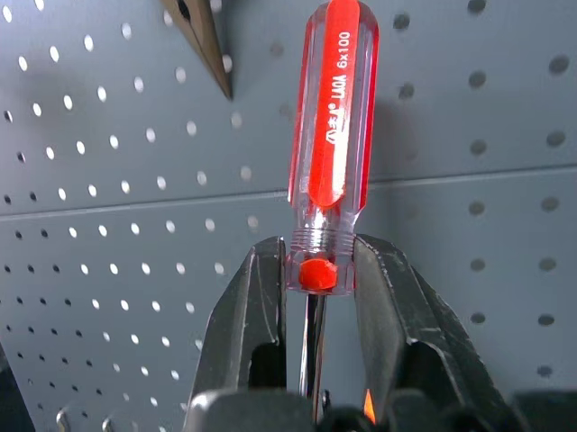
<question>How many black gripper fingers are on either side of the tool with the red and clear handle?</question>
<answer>Two</answer>
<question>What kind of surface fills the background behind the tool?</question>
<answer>A grey pegboard with round holes</answer>
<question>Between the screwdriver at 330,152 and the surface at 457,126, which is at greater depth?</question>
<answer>the surface at 457,126</answer>
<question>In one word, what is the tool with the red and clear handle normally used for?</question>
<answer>Screwing</answer>
